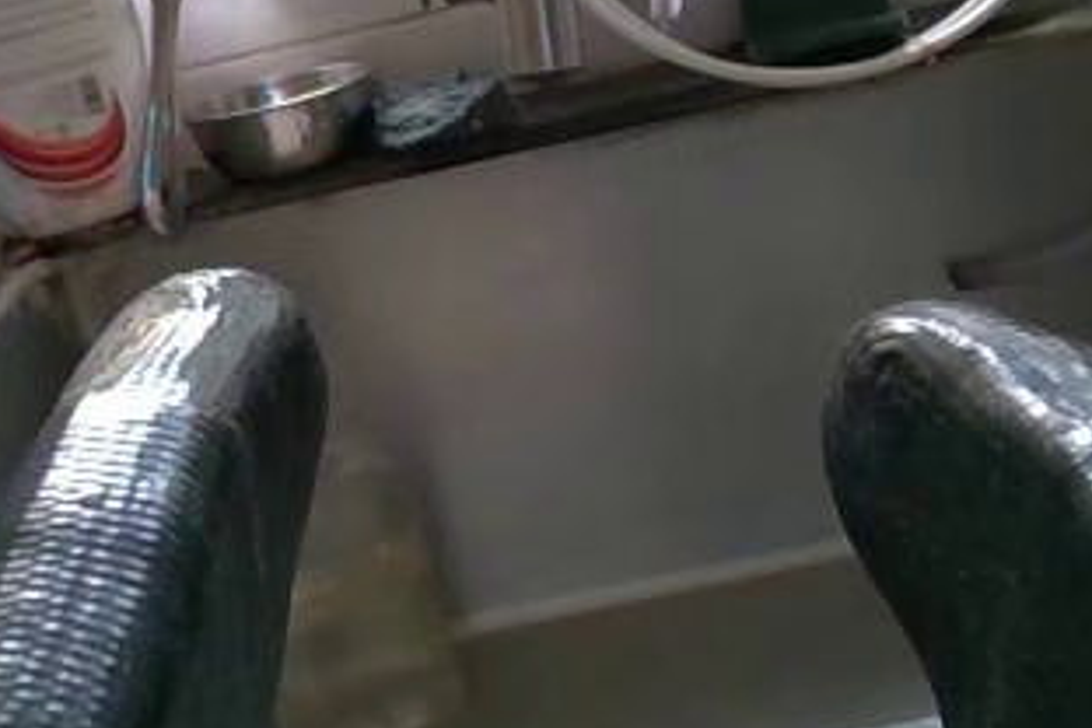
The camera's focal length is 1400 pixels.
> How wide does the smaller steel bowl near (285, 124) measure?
Around 7.7 cm across.
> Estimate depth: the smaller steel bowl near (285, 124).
59.5 cm.
